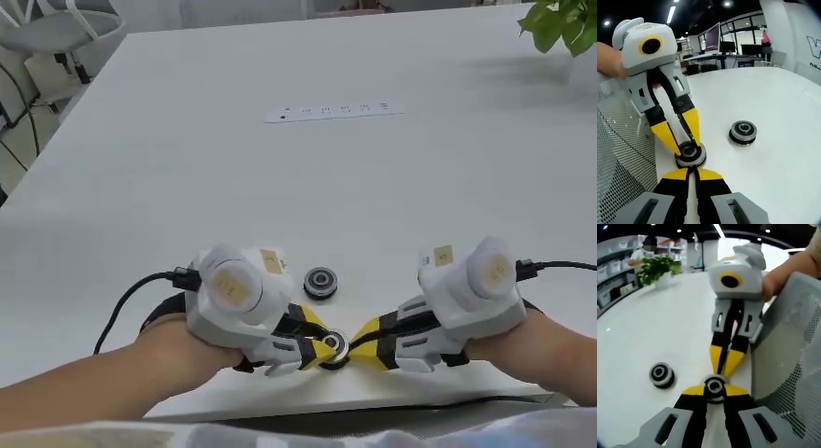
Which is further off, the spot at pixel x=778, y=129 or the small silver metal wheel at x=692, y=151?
the spot at pixel x=778, y=129
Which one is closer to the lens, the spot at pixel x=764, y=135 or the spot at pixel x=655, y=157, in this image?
the spot at pixel x=655, y=157
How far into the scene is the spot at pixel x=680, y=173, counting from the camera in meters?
0.08 m
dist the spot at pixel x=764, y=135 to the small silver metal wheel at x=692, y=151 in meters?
0.12 m
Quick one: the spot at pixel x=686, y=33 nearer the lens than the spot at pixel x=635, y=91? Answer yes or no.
no
